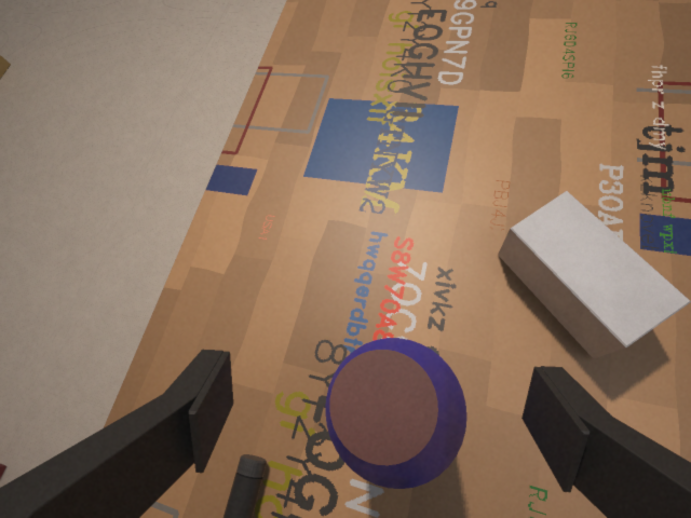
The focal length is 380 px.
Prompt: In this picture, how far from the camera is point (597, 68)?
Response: approx. 322 millimeters

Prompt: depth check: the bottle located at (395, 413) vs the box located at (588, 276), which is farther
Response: the box

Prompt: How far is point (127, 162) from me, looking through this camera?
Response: approx. 1594 millimeters

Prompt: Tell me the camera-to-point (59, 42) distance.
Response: approx. 2021 millimeters

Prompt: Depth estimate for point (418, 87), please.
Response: approx. 349 millimeters

